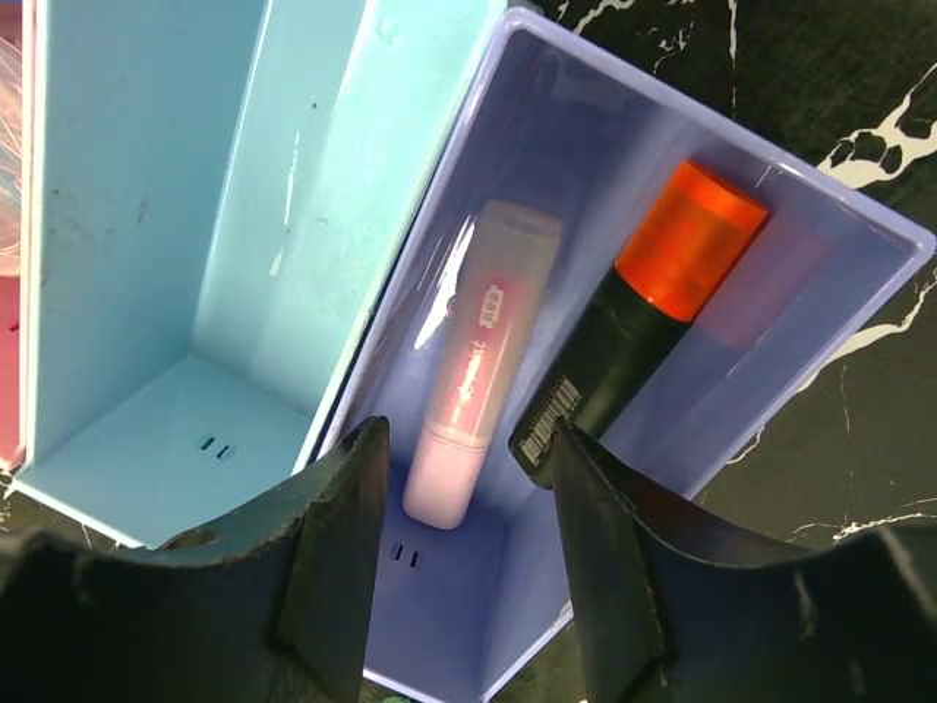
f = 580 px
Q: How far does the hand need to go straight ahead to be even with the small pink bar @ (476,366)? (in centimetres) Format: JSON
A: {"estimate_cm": 2.8}
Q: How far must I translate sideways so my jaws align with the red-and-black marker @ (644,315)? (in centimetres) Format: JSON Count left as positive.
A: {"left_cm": -4.7}
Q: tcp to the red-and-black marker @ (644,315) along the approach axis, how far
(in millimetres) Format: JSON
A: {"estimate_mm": 24}
